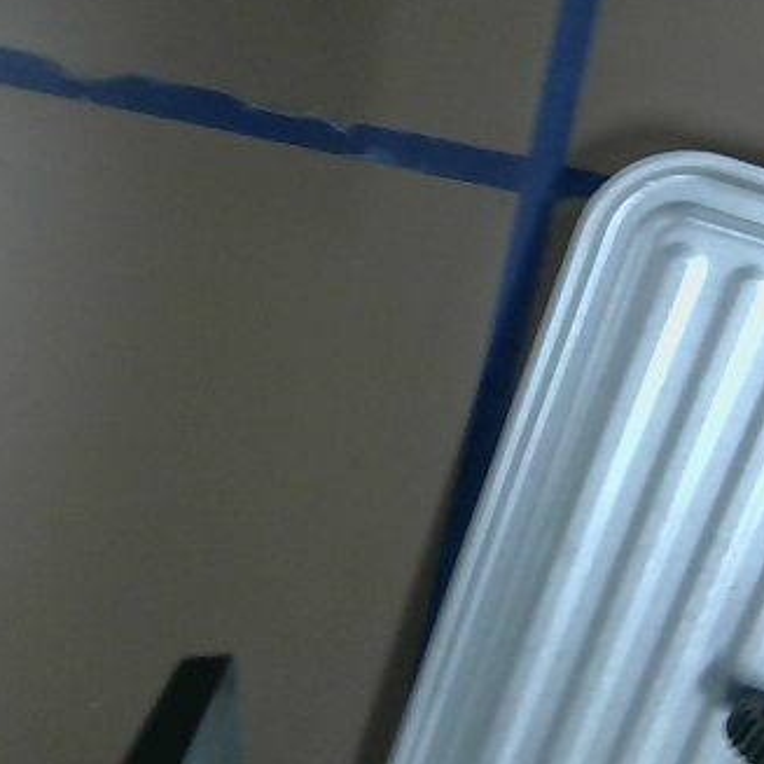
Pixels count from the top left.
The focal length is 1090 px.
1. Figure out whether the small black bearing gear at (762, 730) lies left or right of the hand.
Right, as far as I can tell.
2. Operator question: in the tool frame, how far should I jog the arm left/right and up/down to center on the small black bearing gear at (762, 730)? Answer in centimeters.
Move the gripper 6.6 cm right and 8.2 cm down.
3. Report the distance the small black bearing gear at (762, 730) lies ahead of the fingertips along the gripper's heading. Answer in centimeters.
13.3 cm from the fingertips.
